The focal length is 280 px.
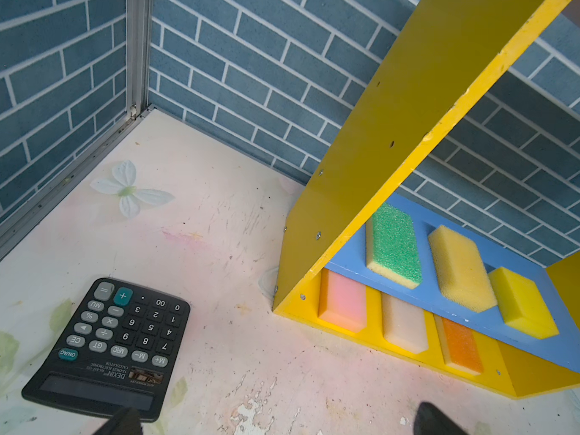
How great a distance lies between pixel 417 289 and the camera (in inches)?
14.62

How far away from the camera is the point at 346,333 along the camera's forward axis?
1.452 ft

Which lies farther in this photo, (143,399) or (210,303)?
(210,303)

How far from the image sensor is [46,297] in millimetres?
308

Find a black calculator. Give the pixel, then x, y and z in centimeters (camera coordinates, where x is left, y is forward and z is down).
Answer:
(108, 348), at (19.6, 28.2, 13.2)

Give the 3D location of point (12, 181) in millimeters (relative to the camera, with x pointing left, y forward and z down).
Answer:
(376, 372, -46)

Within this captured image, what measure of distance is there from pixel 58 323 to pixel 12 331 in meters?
0.040

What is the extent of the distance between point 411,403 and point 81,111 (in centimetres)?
69.1

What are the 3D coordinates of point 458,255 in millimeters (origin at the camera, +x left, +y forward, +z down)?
(-238, 415, 53)

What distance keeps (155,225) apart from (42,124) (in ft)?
0.643

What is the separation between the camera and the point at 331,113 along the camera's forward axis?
59.1cm

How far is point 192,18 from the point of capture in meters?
0.529

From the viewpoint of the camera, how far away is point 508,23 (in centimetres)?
19.4

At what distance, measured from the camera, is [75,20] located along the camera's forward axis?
1.325 feet

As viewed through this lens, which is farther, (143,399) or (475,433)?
(475,433)

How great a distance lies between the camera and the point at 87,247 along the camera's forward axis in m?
0.363

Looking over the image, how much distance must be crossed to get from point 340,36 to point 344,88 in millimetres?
77

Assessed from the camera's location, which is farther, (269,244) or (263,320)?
(269,244)
